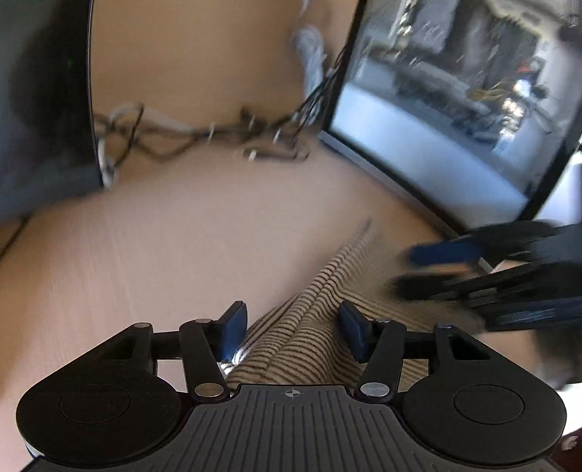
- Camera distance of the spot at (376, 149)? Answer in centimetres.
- 38.5 centimetres
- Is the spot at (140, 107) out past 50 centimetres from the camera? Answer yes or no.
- No
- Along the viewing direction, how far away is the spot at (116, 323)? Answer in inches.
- 6.6 inches
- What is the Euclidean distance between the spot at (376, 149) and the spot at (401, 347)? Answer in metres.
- 0.361 metres
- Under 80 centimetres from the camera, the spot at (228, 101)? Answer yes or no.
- Yes
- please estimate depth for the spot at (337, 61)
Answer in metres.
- 0.395 metres
